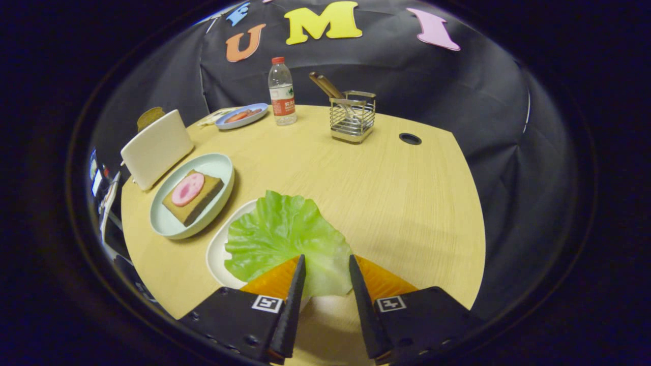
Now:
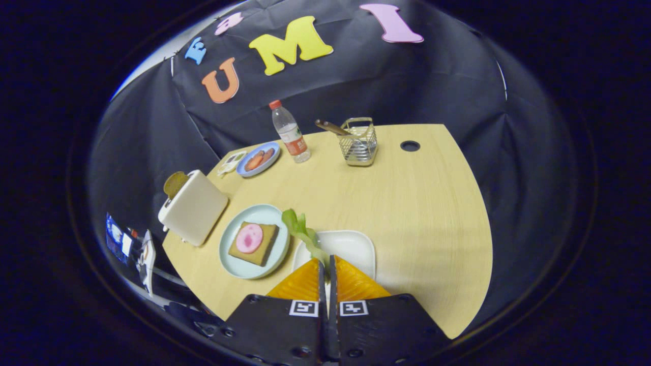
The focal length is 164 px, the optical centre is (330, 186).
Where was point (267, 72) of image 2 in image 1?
[288, 41]
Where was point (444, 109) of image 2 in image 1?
[457, 121]
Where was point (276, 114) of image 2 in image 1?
[275, 71]
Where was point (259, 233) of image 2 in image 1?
[199, 184]
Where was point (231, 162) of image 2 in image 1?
[216, 116]
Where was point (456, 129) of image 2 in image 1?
[463, 144]
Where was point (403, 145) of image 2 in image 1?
[402, 136]
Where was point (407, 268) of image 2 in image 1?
hidden
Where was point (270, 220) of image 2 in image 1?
[218, 173]
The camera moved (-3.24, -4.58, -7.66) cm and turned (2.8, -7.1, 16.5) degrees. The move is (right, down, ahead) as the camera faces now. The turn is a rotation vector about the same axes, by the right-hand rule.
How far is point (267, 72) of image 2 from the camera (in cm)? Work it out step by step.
In image 1: (288, 41)
Lens distortion: too large to triangulate
Depth ≈ 55.2 cm
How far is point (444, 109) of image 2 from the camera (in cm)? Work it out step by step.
In image 1: (457, 121)
Lens distortion: too large to triangulate
Depth ≈ 49.2 cm
